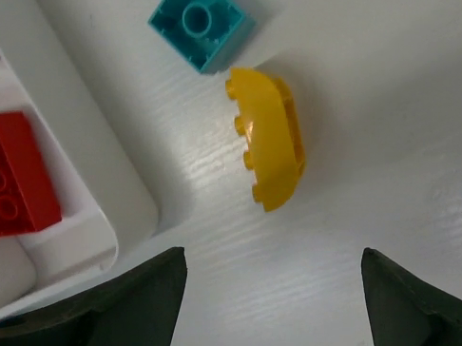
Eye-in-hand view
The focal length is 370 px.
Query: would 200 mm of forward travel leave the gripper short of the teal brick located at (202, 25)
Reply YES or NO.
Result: NO
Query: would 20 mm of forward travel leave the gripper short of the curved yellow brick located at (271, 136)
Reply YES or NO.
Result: YES
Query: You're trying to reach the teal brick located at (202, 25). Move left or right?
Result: left
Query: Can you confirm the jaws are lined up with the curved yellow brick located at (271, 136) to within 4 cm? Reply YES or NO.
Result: YES
